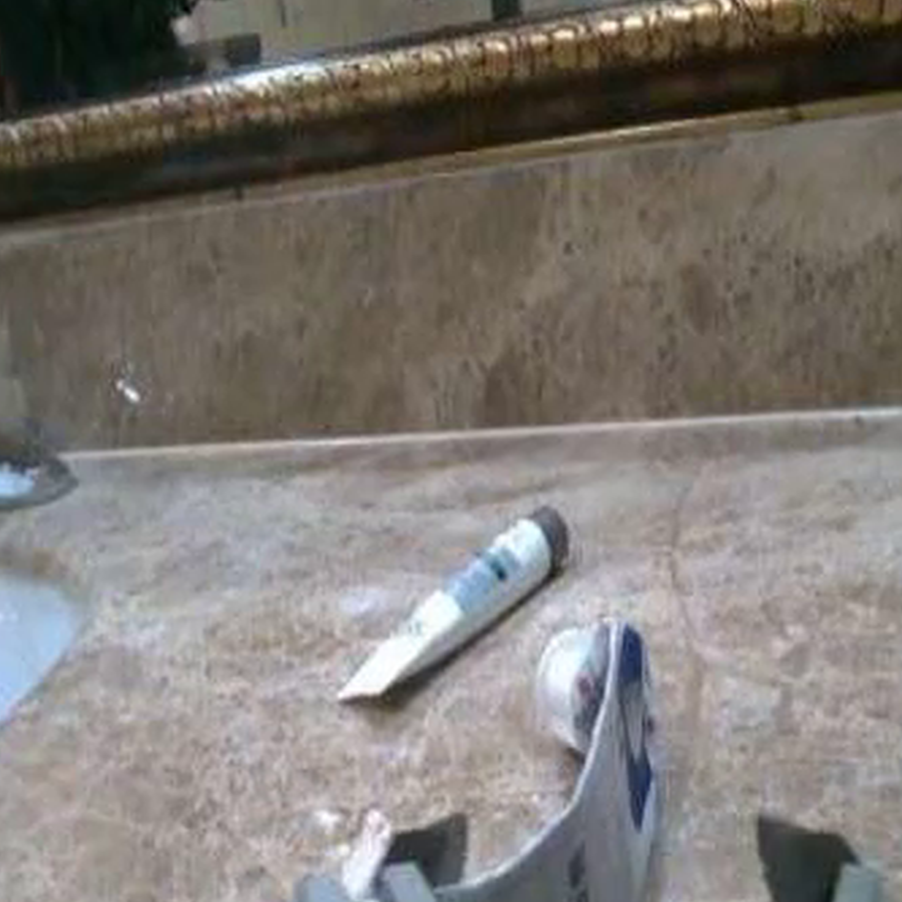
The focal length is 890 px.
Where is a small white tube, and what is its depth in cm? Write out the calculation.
Pixel: (456, 605)
Edge pixels: (357, 701), (562, 524)
Size in the image = sqrt((562 - 357)^2 + (701 - 524)^2) = 271 px
Real size: about 10.9 cm
Depth = focal length * real size / size in the image = 890 * 10.9 / 271 = 35.8 cm
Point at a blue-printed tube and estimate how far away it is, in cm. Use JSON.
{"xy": [613, 732], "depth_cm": 22.5}
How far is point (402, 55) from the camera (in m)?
0.510
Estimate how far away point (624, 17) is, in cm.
47.4
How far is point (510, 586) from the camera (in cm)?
37.1
